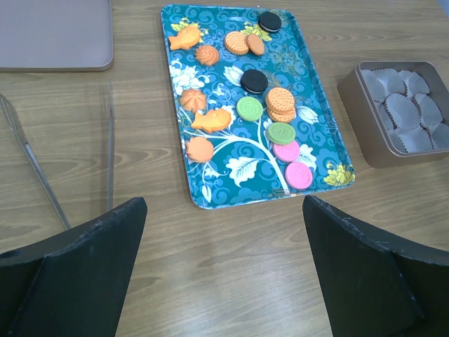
**Question:** How far is the flat brown lid located at (56, 35) from my fingertips (millimeters)? Roughly is fine.
**Answer:** About 439 mm

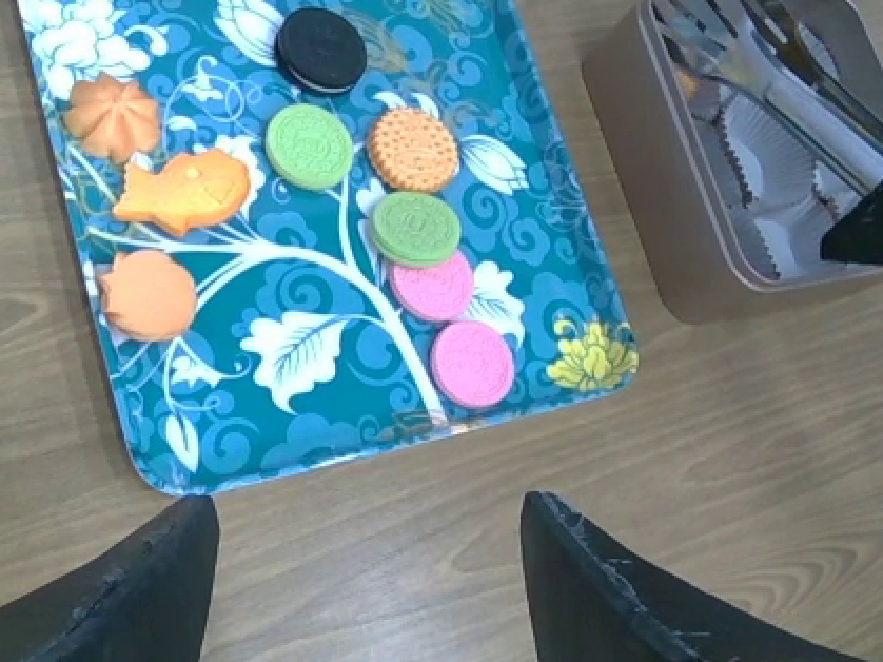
**Question:** How far is the cookies from my fingertips (millimeters)? Roughly is fine.
**Answer:** About 293 mm

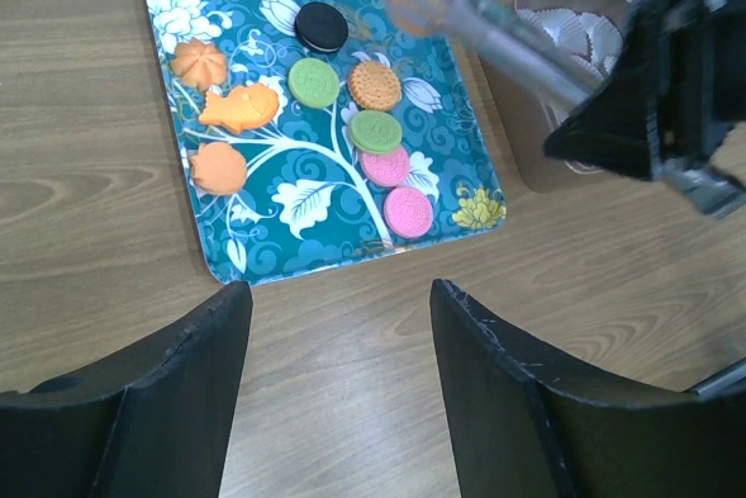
**Question:** How far is the teal floral tray located at (267, 219) from my fingertips (millimeters)? Roughly is fine.
**Answer:** About 229 mm

